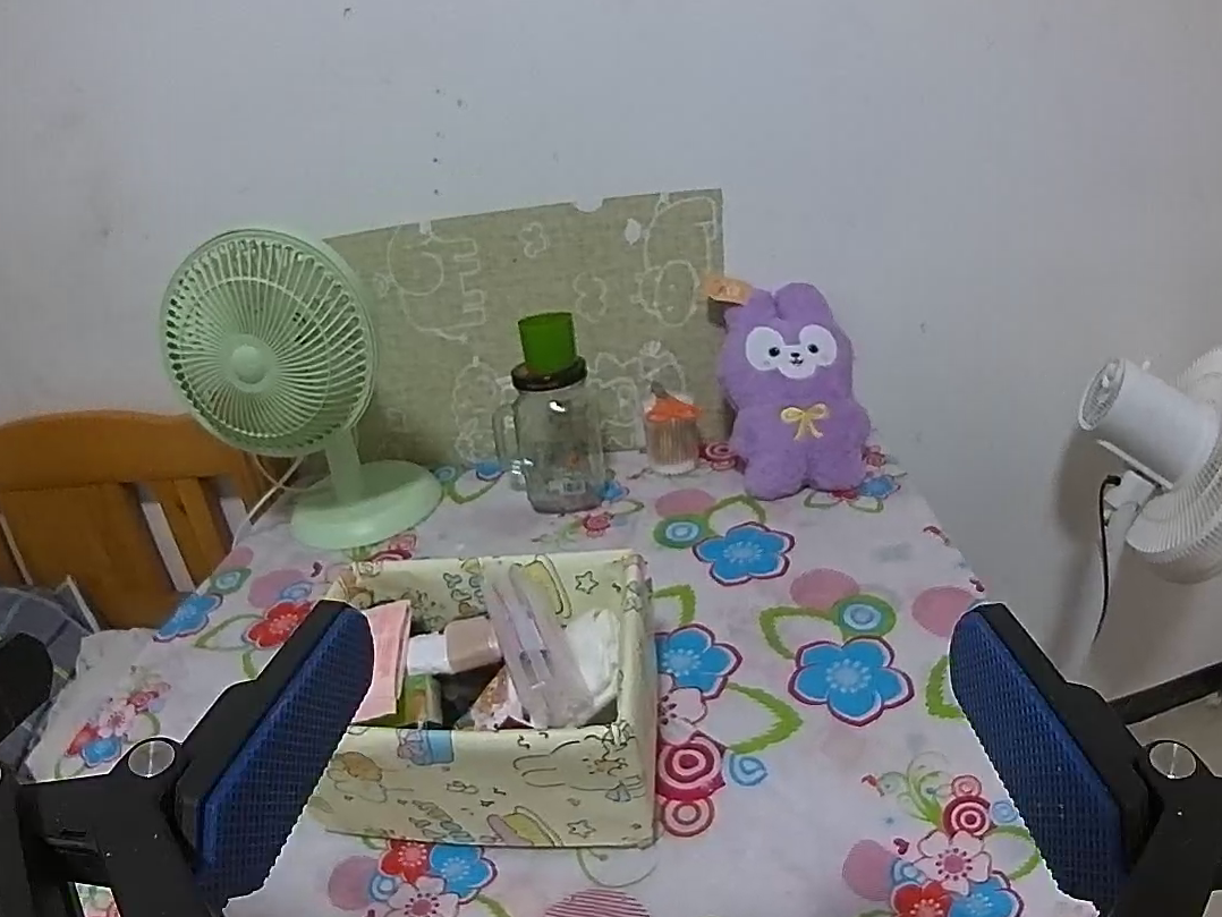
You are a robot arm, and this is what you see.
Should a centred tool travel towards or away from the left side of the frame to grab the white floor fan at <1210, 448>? away from
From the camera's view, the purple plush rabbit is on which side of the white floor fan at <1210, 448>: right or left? left
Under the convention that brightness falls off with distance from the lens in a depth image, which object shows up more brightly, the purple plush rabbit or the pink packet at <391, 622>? the pink packet
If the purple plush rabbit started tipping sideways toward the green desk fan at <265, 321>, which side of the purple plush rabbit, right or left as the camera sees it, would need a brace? left
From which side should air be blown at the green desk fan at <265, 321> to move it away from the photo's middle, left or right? right
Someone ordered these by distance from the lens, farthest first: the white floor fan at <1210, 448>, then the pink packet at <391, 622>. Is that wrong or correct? correct
